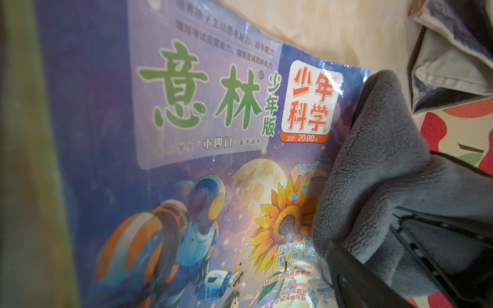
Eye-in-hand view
alignment move for the grey cloth at (373,173)? A rough figure will do. Answer: right 89 millimetres; up 22 millimetres
how far till the fingertips are even with the grey cloth at (373,173)
A rough figure will do. Answer: 37 millimetres
